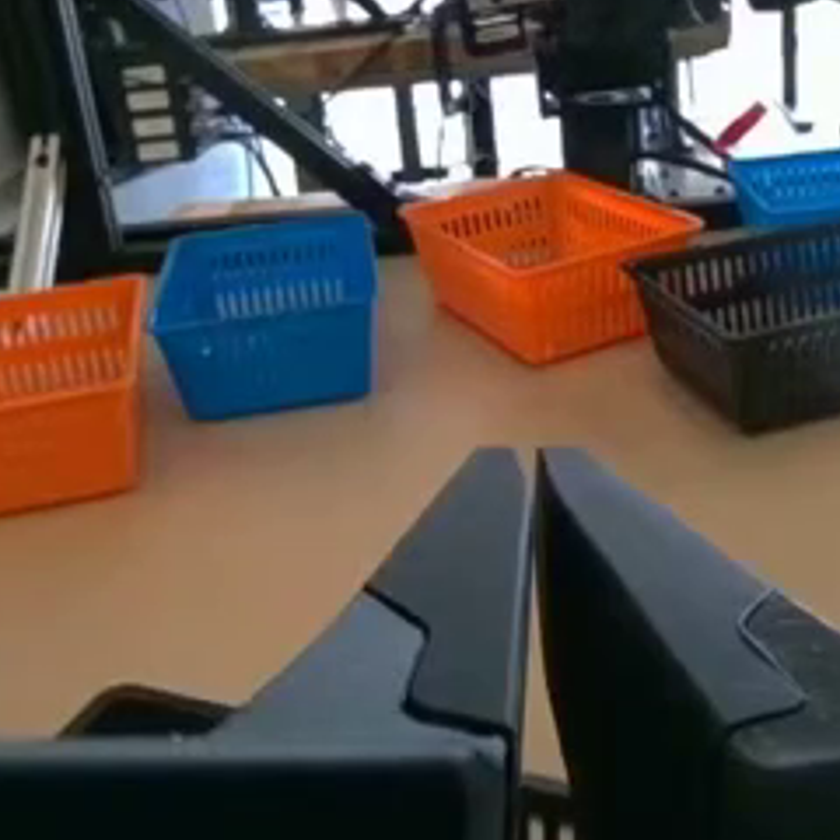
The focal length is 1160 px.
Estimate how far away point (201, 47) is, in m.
0.724
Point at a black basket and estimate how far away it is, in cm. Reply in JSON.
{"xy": [817, 320], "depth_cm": 47.2}
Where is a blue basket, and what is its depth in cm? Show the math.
Pixel: (295, 341)
Endpoints: (152, 335), (373, 302)
Apparent size = √((373 − 152)² + (335 − 302)²) = 223 px
Actual size ≈ 10.4 cm
Distance = focal length × actual size / apparent size = 1160 × 10.4 / 223 = 54.1 cm
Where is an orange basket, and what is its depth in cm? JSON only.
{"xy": [561, 309], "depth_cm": 56.7}
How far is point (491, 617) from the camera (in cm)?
7.3
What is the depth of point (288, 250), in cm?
66.9
